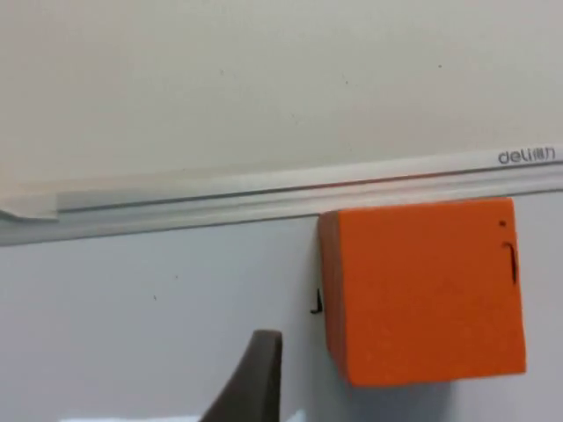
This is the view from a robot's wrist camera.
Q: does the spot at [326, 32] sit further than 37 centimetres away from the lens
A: Nope.
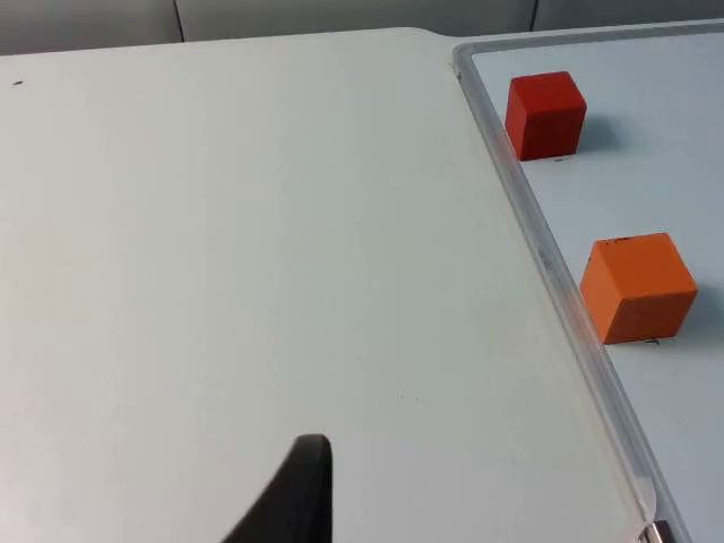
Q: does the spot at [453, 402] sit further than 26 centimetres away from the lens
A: Yep.
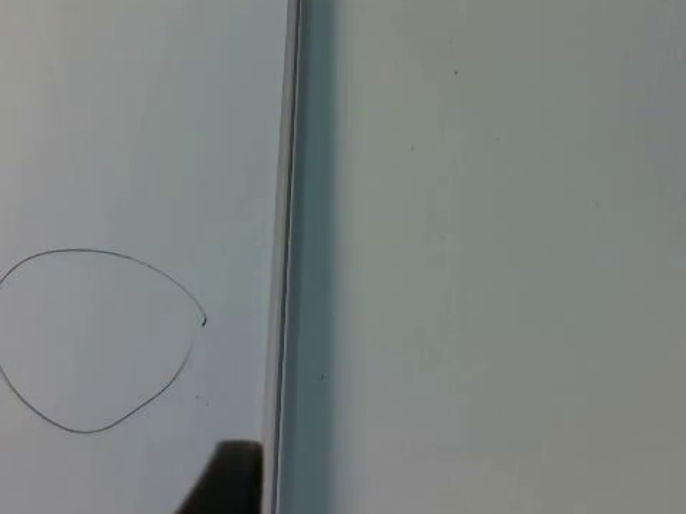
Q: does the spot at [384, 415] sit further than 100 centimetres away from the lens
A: Nope.
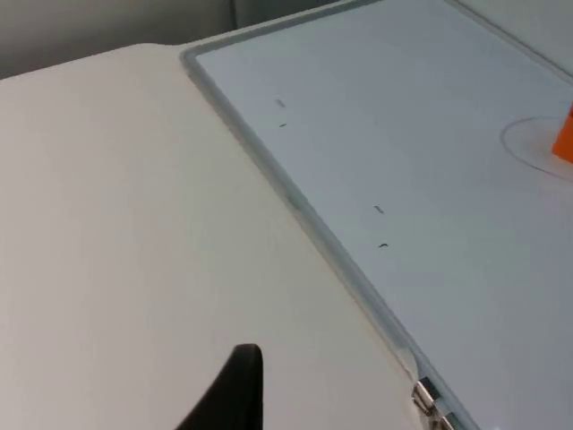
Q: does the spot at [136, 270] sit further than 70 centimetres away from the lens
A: Nope.
